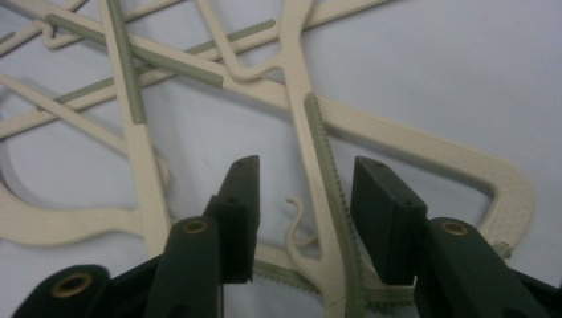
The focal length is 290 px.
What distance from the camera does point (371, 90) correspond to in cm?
13.2

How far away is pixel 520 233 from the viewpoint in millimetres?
98

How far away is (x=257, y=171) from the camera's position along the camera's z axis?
92 mm

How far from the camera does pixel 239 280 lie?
75 millimetres

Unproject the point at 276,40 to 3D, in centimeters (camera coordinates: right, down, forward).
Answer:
(-0.2, -6.3, 15.4)

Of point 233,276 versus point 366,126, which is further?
point 366,126

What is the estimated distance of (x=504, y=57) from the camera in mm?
124

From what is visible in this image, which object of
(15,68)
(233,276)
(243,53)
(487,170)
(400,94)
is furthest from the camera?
(15,68)

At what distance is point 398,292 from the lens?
0.328 feet

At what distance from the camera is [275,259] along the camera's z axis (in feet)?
0.371

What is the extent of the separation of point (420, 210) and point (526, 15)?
12.4cm

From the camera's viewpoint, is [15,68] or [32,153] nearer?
[32,153]

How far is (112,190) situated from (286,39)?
116mm

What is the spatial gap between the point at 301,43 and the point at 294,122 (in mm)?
50

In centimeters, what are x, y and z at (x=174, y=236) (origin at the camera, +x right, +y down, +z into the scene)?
(-2.4, 1.7, 6.4)

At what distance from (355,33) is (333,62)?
0.066ft

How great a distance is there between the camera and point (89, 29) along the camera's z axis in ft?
0.610

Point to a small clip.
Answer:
[290, 237]
